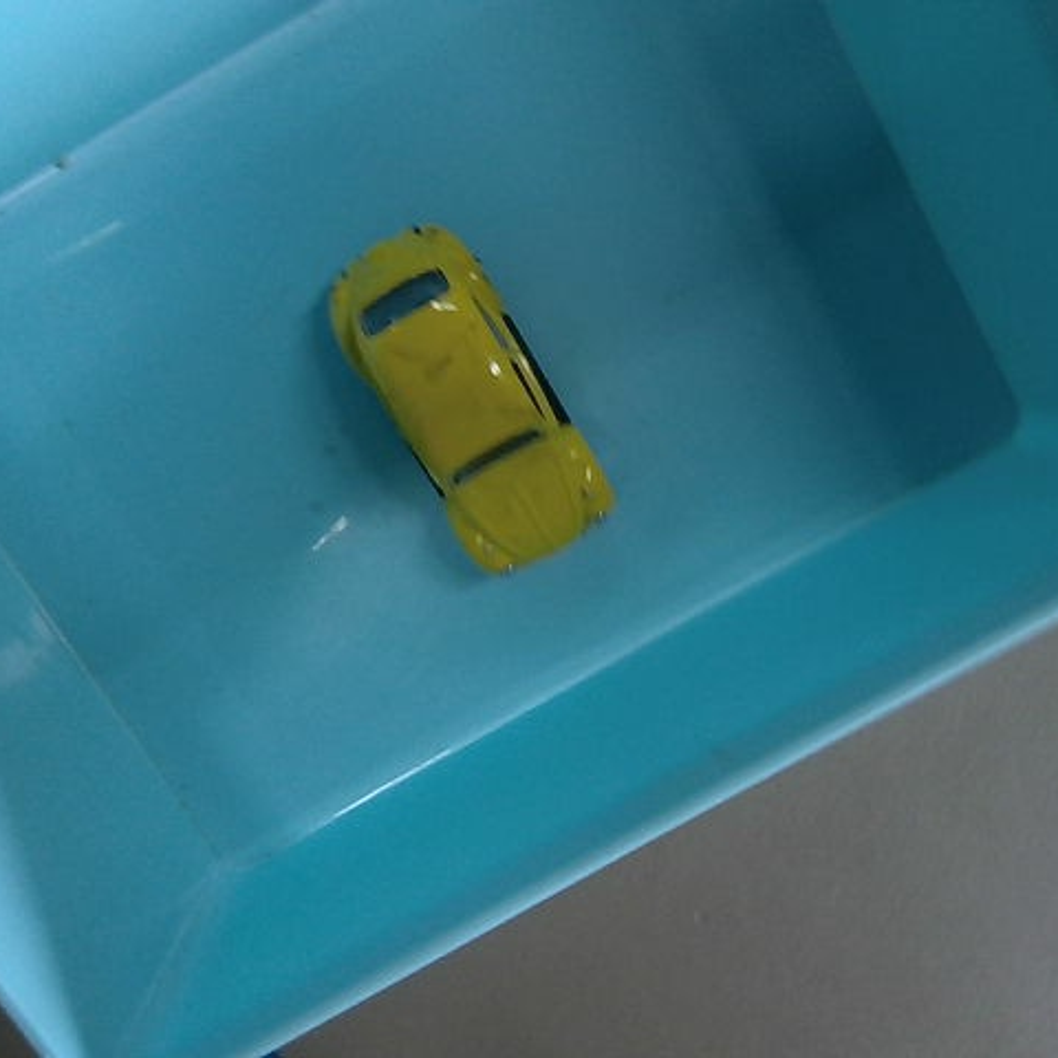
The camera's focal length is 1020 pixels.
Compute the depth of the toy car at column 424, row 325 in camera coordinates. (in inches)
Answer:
about 11 in
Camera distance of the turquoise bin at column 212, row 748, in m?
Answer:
about 0.33 m
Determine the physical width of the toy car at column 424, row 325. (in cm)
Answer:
about 4 cm
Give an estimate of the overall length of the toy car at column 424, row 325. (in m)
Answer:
about 0.10 m
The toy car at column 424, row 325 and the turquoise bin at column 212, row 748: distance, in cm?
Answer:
about 16 cm
